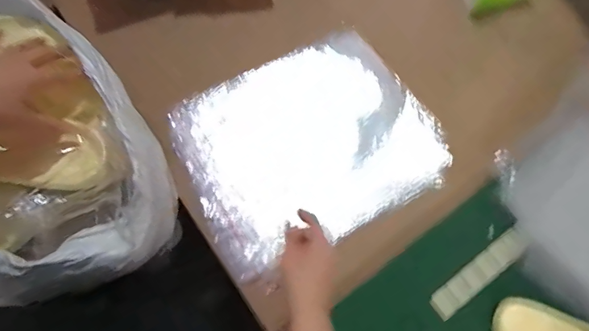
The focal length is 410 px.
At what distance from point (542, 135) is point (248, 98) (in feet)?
1.728

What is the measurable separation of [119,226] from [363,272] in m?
0.389

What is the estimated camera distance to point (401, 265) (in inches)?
26.06

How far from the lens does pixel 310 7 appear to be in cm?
85.7

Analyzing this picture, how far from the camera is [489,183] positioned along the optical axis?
0.697 metres

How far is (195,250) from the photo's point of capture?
83.2 centimetres

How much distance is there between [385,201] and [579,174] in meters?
0.333

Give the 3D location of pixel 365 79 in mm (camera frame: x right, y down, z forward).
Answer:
(130, -157, 747)

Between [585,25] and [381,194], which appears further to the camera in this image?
[585,25]

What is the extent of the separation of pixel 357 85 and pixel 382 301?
37.6 cm

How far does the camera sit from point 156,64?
838 millimetres

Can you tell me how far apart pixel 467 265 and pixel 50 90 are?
64.3cm

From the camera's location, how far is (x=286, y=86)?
74.2cm

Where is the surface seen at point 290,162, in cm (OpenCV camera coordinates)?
(-0.6, -0.4, 71.2)

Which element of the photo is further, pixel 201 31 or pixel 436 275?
pixel 201 31

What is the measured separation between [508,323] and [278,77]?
0.553 meters

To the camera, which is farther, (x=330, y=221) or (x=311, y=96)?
(x=311, y=96)

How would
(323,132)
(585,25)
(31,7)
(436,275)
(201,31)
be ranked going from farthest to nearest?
(585,25) → (201,31) → (323,132) → (436,275) → (31,7)

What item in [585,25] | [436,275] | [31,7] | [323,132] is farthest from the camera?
[585,25]

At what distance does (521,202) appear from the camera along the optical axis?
69.8 centimetres

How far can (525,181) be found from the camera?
0.709 metres

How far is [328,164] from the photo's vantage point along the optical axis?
2.335ft

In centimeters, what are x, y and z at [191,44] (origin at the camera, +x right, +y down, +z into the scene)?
(-21.2, -24.8, 84.0)
